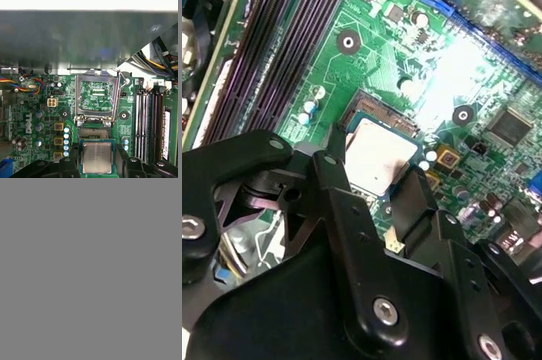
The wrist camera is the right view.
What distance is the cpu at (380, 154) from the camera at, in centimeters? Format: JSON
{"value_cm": 14.9}
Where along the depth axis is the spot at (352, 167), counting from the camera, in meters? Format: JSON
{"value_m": 0.149}
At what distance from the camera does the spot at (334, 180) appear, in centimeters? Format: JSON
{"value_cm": 10.2}
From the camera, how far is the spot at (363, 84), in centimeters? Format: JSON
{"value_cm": 16.5}
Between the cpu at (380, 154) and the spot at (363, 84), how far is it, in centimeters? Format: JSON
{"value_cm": 4.3}
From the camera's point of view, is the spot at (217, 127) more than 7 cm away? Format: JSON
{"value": true}
